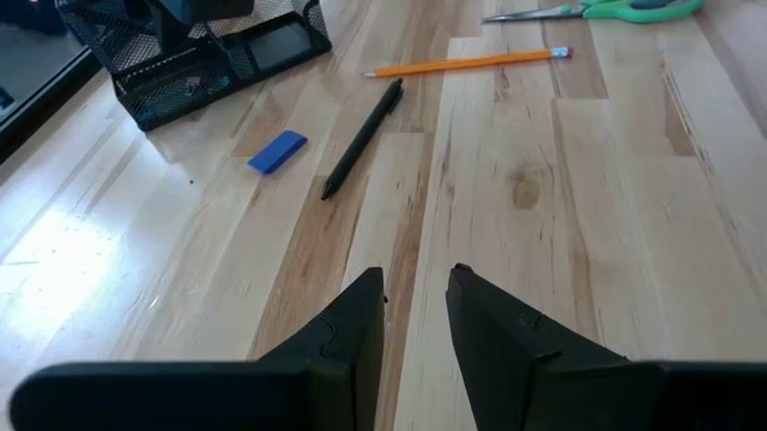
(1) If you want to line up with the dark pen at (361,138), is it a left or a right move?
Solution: Left
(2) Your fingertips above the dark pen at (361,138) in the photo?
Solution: No
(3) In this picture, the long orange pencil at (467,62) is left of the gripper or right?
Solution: Right
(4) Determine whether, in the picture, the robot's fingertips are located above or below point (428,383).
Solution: Above
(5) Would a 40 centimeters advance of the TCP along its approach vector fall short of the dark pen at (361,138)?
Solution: No
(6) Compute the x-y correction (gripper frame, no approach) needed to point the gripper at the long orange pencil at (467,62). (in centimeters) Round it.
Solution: Right by 6 centimeters and up by 7 centimeters
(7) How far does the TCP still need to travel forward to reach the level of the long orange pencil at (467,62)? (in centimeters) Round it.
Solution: 28 centimeters
